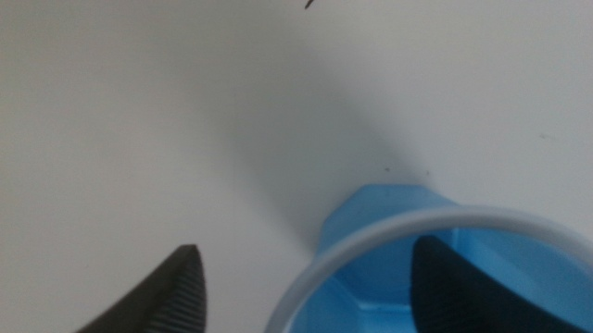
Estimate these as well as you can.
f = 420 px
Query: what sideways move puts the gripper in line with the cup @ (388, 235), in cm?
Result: Right: 2.9 centimeters
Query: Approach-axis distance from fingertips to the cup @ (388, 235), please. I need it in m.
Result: 0.032 meters
